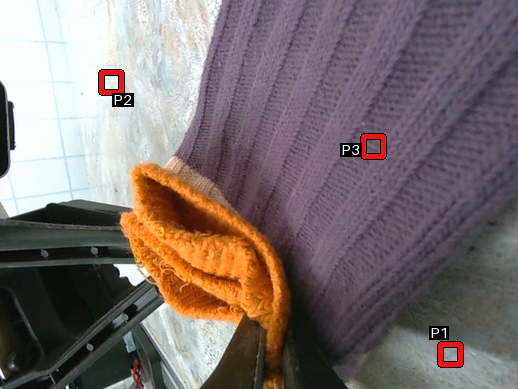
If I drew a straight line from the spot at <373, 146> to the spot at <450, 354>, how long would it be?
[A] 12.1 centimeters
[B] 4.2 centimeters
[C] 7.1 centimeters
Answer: [B]
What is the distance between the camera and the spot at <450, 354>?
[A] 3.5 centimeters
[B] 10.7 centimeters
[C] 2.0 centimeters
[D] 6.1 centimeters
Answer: [D]
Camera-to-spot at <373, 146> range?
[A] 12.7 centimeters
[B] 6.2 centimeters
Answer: [B]
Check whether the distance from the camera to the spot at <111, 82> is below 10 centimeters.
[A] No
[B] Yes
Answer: [A]
